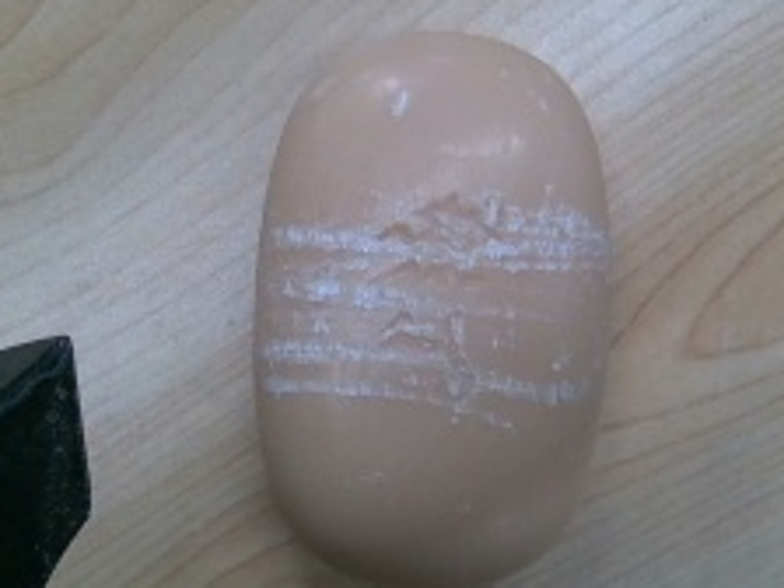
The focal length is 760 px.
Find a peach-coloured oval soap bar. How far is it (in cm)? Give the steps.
Position in the image: (432, 302)
Edges: (422, 582), (445, 33)
Apparent size = √((445 − 422)² + (582 − 33)²) = 549 px
True size ≈ 9.0 cm
Distance = focal length × true size ÷ apparent size = 760 × 9.0 ÷ 549 = 12.5 cm
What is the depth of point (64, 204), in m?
0.146
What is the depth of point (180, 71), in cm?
14.6
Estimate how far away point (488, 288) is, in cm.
11.7
